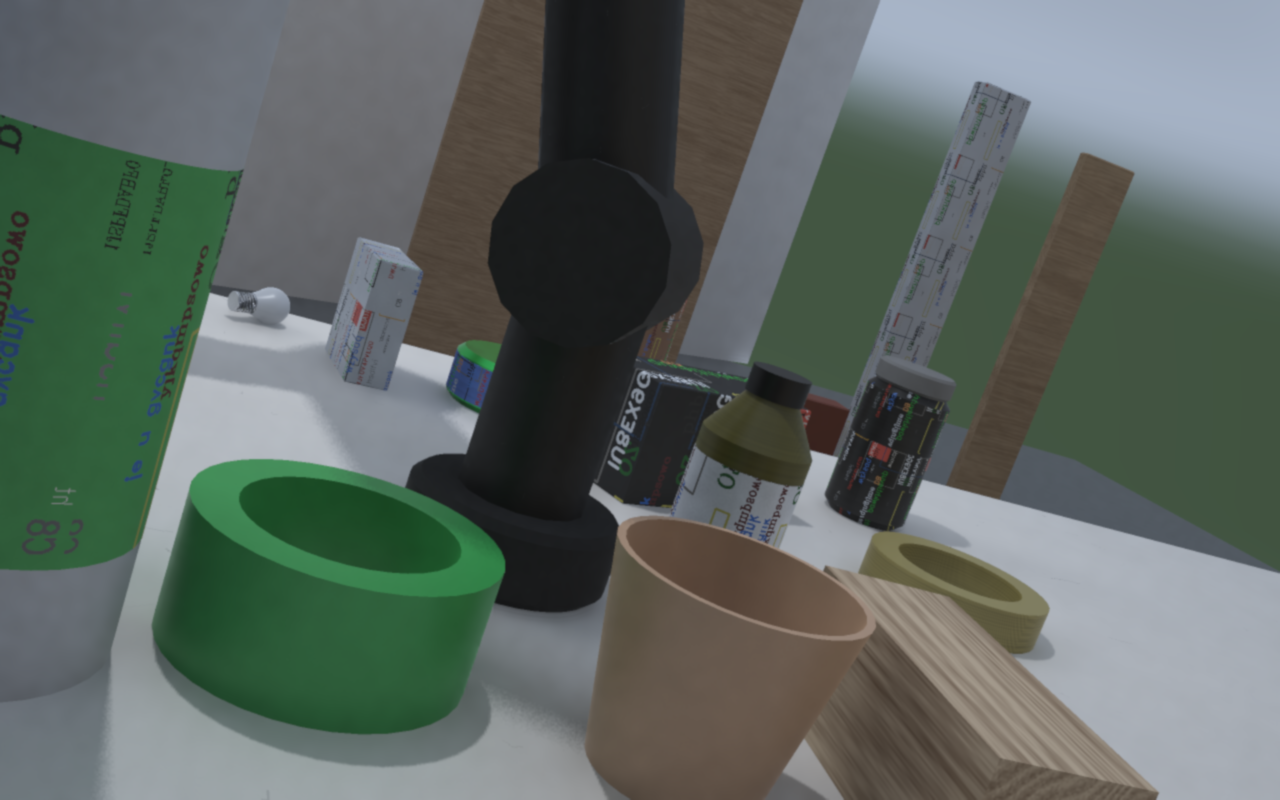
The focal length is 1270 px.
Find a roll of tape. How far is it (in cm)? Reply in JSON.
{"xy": [965, 574], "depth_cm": 78.4}
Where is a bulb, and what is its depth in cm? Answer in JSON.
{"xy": [261, 304], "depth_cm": 84.7}
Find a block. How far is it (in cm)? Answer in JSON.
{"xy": [954, 715], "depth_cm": 41.3}
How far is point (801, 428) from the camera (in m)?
0.609
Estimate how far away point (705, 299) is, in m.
5.513
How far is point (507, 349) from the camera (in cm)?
54.0
